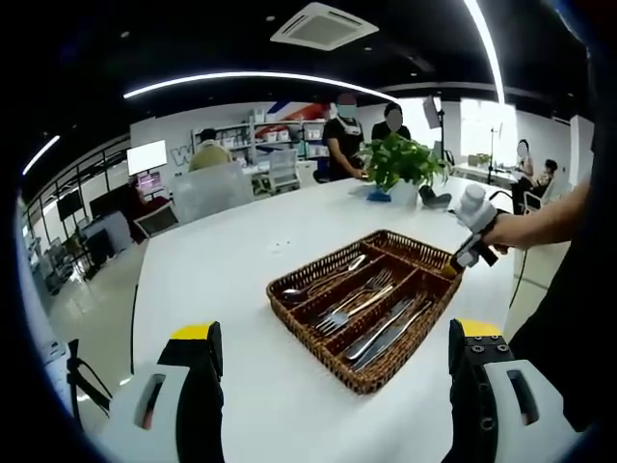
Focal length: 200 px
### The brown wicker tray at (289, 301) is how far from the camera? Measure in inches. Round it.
Approx. 14 in.

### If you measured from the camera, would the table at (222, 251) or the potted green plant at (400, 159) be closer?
The table.

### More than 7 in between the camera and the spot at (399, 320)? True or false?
True.

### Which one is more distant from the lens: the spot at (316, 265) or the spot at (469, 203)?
The spot at (316, 265).

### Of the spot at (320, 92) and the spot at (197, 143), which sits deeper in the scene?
The spot at (320, 92).

